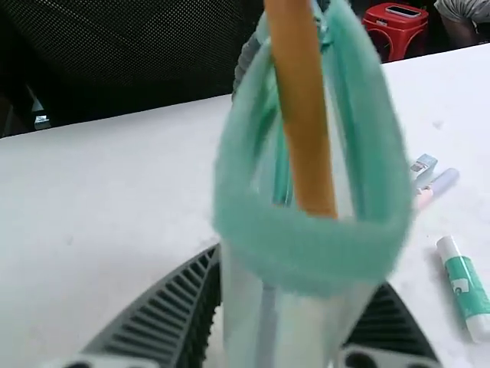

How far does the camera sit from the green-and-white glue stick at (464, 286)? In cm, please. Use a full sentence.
The photo places the green-and-white glue stick at (464, 286) at a depth of 20.3 centimeters.
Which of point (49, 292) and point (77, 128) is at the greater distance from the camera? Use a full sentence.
In this photo, of point (49, 292) and point (77, 128), the more distant one is point (77, 128).
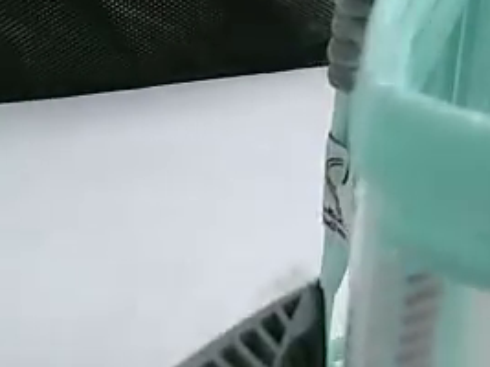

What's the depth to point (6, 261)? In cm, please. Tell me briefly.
Measured from the camera, point (6, 261) is 30.3 centimeters away.
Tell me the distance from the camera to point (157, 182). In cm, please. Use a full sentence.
Relative to the camera, point (157, 182) sits at a depth of 32.9 centimeters.
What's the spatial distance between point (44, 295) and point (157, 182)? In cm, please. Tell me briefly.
The distance from point (44, 295) to point (157, 182) is 6.1 centimeters.
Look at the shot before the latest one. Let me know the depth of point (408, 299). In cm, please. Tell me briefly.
The range from the camera to point (408, 299) is 23.2 centimeters.
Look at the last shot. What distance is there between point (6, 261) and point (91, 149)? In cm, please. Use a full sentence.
Taking depth into account, point (6, 261) and point (91, 149) are 5.9 centimeters apart.
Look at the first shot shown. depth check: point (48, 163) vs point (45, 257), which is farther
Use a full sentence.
When point (48, 163) and point (45, 257) are compared by camera distance, the farther is point (48, 163).
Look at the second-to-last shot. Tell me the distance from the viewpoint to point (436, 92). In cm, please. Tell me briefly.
Point (436, 92) has a depth from the camera of 36.9 centimeters.
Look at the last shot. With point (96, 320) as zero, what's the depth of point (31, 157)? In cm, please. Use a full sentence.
The distance from the camera to point (31, 157) minus the distance to point (96, 320) comes out to 5.1 centimeters.
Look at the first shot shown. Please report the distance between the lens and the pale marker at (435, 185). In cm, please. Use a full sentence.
The estimated depth of the pale marker at (435, 185) from the camera is 29.1 centimeters.
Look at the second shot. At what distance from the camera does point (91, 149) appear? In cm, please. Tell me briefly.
Point (91, 149) lies at roughly 34.1 centimeters from the camera.
